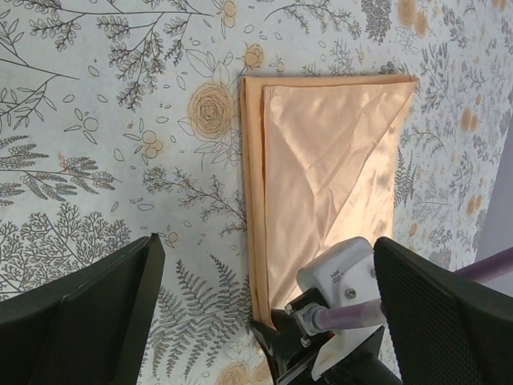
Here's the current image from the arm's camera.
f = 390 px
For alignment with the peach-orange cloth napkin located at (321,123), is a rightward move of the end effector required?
yes
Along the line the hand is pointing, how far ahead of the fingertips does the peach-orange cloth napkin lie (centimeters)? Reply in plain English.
The peach-orange cloth napkin lies ahead of the gripper tips, along the gripper axis, by 18.6 centimetres.
